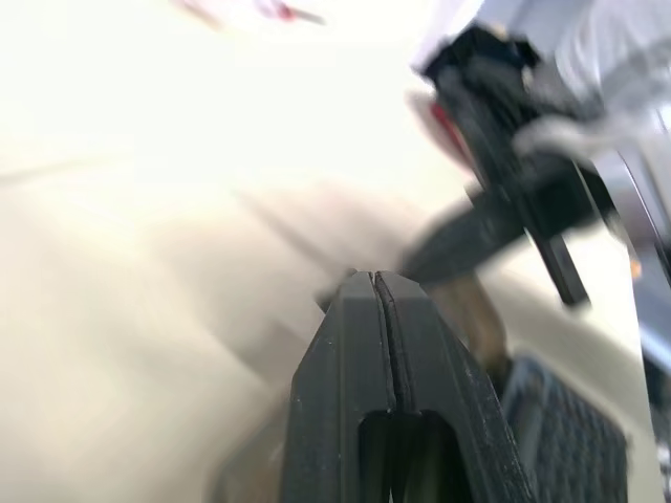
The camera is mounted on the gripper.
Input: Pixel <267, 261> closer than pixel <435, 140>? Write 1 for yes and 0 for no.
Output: 1
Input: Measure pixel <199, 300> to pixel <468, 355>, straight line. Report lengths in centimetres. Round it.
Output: 16 centimetres
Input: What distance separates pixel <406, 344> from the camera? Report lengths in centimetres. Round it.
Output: 7 centimetres
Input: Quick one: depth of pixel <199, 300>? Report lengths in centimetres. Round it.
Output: 20 centimetres
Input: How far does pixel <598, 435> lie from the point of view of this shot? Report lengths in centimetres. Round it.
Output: 24 centimetres
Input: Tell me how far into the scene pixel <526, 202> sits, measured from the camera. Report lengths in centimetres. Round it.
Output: 18 centimetres
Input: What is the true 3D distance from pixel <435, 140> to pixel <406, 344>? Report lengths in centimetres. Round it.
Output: 50 centimetres
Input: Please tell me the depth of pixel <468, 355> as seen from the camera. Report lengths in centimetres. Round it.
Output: 7 centimetres
